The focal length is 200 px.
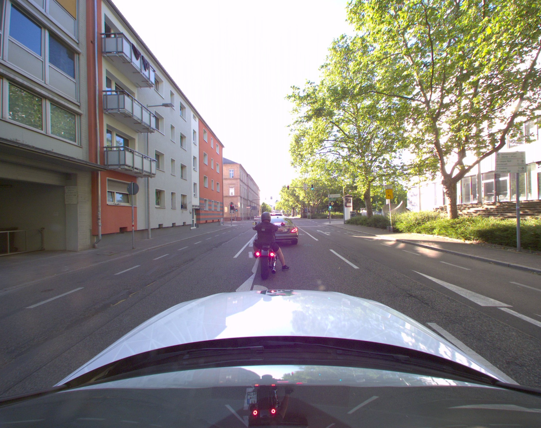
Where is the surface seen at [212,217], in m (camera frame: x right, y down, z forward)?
(-8.07, 0.57, 26.28)

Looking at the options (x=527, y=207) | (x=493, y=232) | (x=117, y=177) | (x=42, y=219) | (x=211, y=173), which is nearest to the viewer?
(x=493, y=232)

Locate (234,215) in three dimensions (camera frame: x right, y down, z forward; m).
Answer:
(-9.53, 0.62, 48.73)

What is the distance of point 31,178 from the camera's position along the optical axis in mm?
7650

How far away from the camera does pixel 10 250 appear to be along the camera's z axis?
7.91m

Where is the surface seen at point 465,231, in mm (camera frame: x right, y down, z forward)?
(8999, 872, 9545)

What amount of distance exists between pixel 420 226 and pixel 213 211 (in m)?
22.4

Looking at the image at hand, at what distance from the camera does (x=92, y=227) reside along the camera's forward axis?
9.50 m

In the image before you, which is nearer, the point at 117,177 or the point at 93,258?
the point at 93,258

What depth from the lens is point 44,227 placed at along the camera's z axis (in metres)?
9.06

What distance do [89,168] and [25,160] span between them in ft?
5.78

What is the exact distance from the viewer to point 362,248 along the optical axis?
877 centimetres

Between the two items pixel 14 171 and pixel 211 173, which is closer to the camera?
pixel 14 171

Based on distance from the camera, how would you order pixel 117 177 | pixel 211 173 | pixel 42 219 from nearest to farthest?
pixel 42 219
pixel 117 177
pixel 211 173

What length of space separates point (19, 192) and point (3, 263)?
4.41 meters

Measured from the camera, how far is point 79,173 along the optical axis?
8962 millimetres

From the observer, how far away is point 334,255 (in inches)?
288

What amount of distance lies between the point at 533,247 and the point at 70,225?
18.1 m

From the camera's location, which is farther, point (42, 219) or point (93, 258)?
point (42, 219)

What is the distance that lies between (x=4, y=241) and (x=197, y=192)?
14037 millimetres

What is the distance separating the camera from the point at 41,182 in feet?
26.2

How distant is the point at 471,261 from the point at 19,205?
18026mm

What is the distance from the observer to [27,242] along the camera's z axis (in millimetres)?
9106
